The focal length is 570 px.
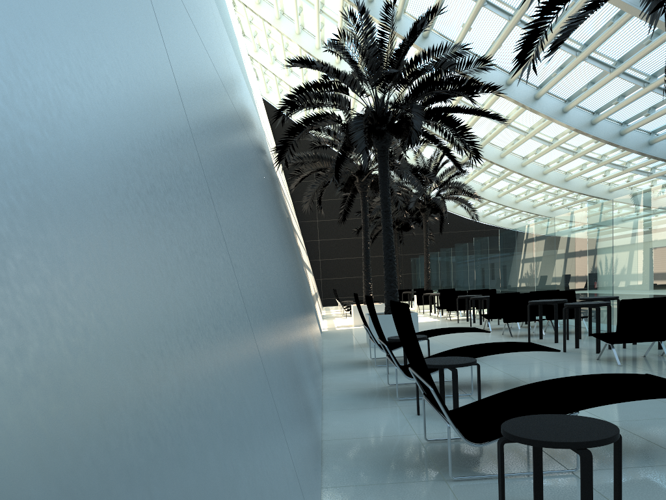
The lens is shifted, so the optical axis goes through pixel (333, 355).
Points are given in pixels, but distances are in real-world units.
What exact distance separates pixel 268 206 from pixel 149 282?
611cm

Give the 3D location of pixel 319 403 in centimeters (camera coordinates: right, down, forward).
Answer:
(-14, 50, 589)

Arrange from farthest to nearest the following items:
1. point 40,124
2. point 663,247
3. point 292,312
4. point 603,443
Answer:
point 663,247
point 292,312
point 603,443
point 40,124

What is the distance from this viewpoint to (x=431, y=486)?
11.7ft

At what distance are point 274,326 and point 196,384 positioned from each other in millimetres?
2265

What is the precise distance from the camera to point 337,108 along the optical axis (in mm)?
11088

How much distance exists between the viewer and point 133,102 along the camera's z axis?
5.26 feet

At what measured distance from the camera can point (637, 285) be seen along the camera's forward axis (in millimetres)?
10543

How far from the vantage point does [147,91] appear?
1.83 m

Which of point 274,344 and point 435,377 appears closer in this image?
point 274,344

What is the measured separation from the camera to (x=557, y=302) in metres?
10.3

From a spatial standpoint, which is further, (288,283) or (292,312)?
(288,283)

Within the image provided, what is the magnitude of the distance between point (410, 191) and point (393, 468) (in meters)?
22.0

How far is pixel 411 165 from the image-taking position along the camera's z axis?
17630 mm

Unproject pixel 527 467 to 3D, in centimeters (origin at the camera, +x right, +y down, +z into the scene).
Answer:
(130, 75, 381)

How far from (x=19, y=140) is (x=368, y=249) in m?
17.1

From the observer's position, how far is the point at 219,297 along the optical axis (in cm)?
205

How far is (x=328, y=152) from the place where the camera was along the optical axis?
1393 inches

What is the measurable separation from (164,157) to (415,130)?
8945 mm

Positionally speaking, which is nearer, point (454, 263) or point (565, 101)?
point (565, 101)

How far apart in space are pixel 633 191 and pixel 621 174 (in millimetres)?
3307

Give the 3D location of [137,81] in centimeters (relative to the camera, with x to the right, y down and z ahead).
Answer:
(-60, -84, 173)

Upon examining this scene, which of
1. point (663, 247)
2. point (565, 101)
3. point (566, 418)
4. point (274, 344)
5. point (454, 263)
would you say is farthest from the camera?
point (454, 263)
